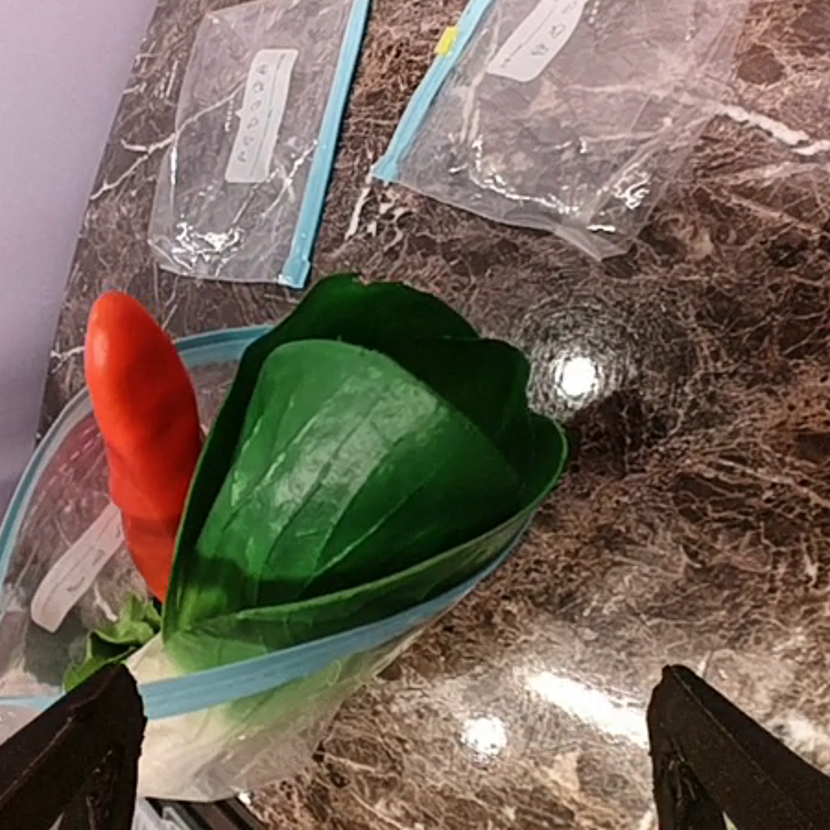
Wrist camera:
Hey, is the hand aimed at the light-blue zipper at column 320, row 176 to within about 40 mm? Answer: no
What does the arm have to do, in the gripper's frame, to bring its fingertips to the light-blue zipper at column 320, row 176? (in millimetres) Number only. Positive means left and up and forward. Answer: [39, 52, 259]
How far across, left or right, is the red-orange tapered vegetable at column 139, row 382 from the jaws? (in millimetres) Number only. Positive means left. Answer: 54
